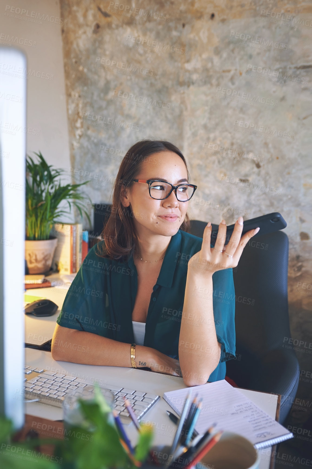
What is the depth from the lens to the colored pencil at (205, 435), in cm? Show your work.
Edges: (215, 425), (194, 447)
Physical span across the view: about 3.9 cm
Span in pixels = sqrt((215 - 194)^2 + (447 - 425)^2) = 30 px
Focal length: about 350 px
Distance from the camera = focal length * physical span / span in pixels = 350 * 3.9 / 30 = 45.5 cm
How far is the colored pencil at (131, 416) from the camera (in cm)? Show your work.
Edges: (124, 398), (139, 430)
Physical span across the view: about 5.3 cm
Span in pixels = sqrt((139 - 124)^2 + (430 - 398)^2) = 35 px
Distance from the camera = focal length * physical span / span in pixels = 350 * 5.3 / 35 = 53.0 cm
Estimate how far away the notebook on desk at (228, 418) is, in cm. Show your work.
Edges: (163, 395), (292, 437)
Physical span across the view: about 31.4 cm
Span in pixels = sqrt((292 - 163)^2 + (437 - 395)^2) = 136 px
Distance from the camera = focal length * physical span / span in pixels = 350 * 31.4 / 136 = 80.8 cm
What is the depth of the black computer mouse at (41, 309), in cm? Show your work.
Edges: (24, 308), (57, 307)
Physical span across the view: about 15.0 cm
Span in pixels = sqrt((57 - 24)^2 + (308 - 307)^2) = 33 px
Distance from the camera = focal length * physical span / span in pixels = 350 * 15.0 / 33 = 159.1 cm
